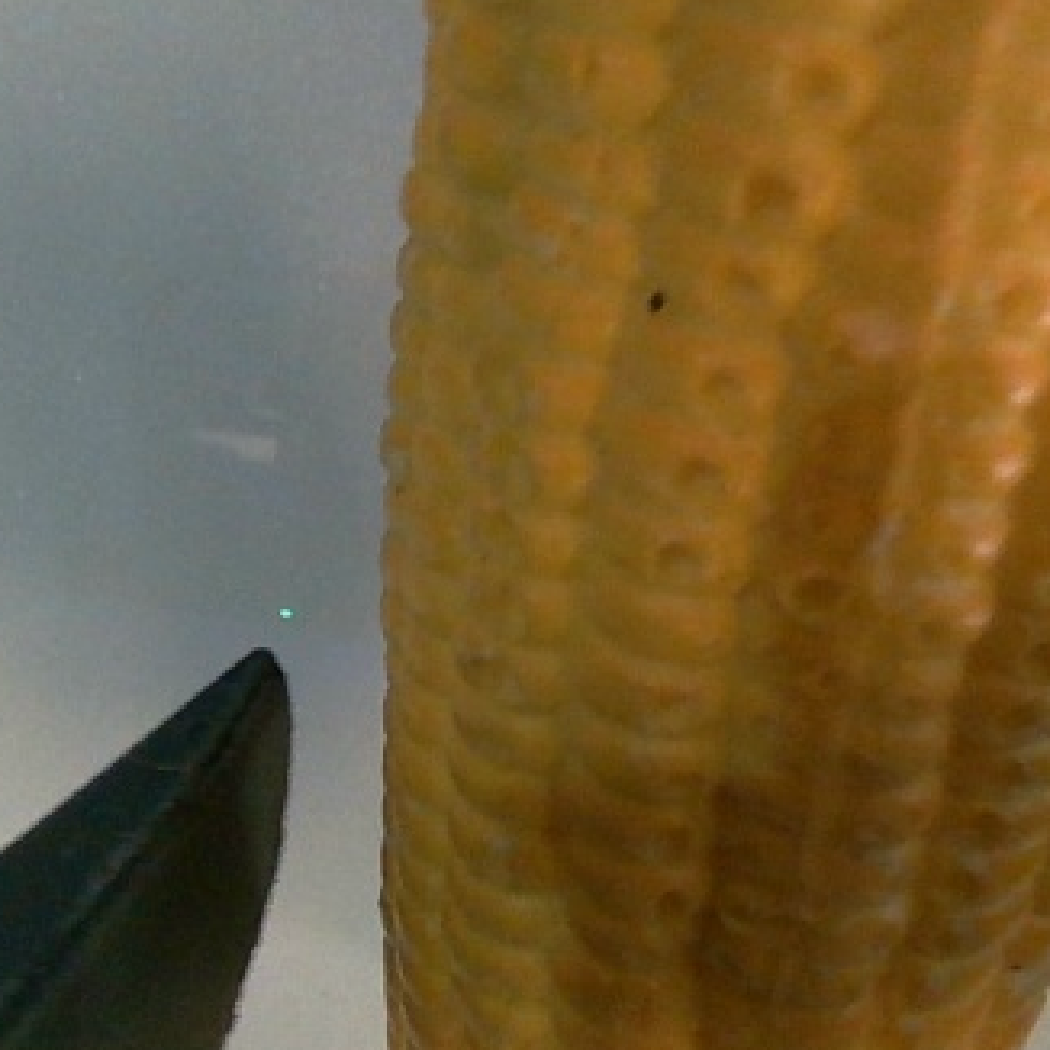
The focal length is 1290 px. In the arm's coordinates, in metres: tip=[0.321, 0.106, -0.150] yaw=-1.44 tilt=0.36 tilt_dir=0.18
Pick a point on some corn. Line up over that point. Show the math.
Corn: pixel (771, 439)
Spot straight below the gripper: (774, 705)
Gap right in the picture ≈ -0.003 m
Gap up in the picture ≈ 0.029 m
Picture right, in the arm's axes = (cos(yaw), sin(yaw)) = (cos(-1.44), sin(-1.44)) = (0.130, -0.991)
Picture up, in the arm's axes = (-sin(yaw), cos(yaw)) = (0.991, 0.130)
Move = gap right × picture right + gap up × picture up = -0.003 × (0.130, -0.991) + 0.029 × (0.991, 0.130) = (0.028, 0.007) m
Goal = tip + move = (0.321, 0.106) + (0.028, 0.007) = (0.349, 0.113) m
Distance to move = √(0.028² + 0.007²) = 0.029 m
Lined up already (within 0.02 m)? 0.029 ≥ 0.02, so no
